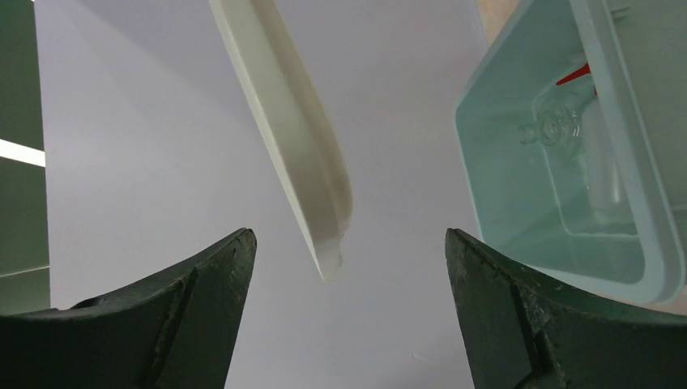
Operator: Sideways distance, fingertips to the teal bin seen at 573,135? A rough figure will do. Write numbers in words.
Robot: Right: two hundred eighty-four millimetres.
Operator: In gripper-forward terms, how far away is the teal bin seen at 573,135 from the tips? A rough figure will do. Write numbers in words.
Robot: Two hundred fifty-nine millimetres.
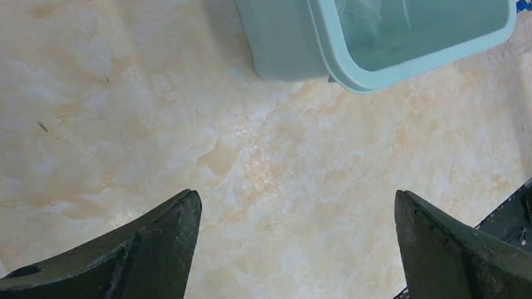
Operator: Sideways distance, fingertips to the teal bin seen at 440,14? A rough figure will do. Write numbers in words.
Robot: Right: one hundred forty-three millimetres.
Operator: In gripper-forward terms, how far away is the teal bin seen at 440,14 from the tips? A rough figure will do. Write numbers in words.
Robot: Two hundred sixty-seven millimetres.
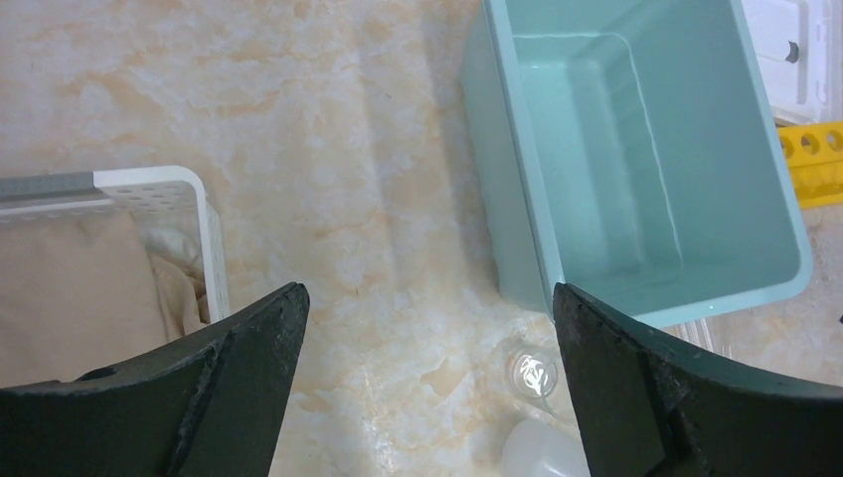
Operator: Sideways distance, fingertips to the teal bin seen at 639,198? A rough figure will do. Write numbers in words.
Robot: Right: two hundred seventeen millimetres.
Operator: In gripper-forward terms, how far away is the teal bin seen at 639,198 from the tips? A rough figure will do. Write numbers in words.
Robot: Two hundred thirty-five millimetres.
